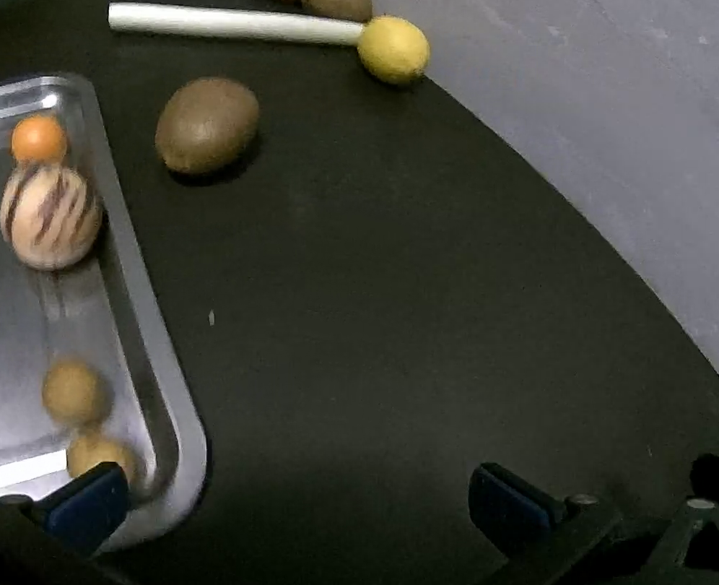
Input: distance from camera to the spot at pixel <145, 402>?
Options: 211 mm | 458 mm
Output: 211 mm
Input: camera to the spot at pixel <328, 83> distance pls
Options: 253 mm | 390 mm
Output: 390 mm
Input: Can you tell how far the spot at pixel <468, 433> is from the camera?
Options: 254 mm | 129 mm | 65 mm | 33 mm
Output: 254 mm
